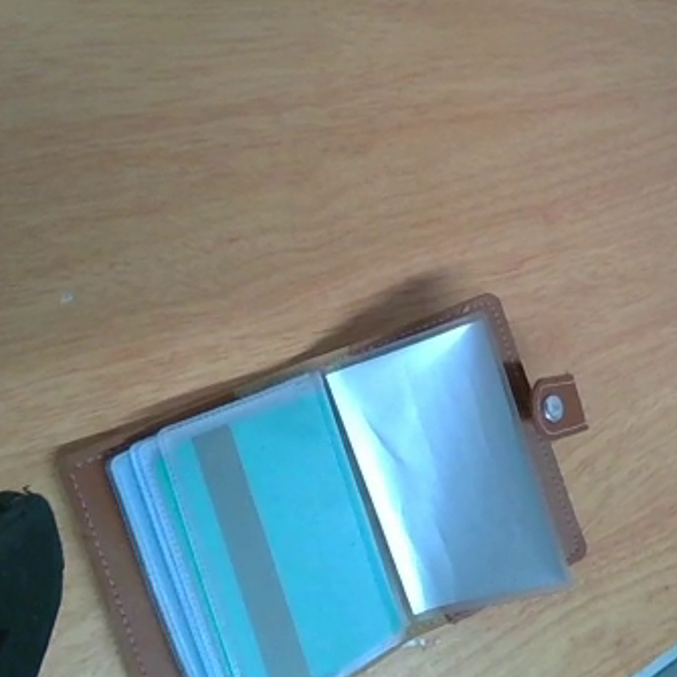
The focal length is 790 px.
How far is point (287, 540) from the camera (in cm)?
24.8
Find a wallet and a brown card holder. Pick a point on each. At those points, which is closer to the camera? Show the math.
Wallet: pixel (287, 524), depth ≈ 24.9 cm
Brown card holder: pixel (552, 409), depth ≈ 27.4 cm
Depths: 24.9 < 27.4
Closer: wallet
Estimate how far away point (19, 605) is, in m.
0.09
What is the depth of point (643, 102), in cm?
40.3
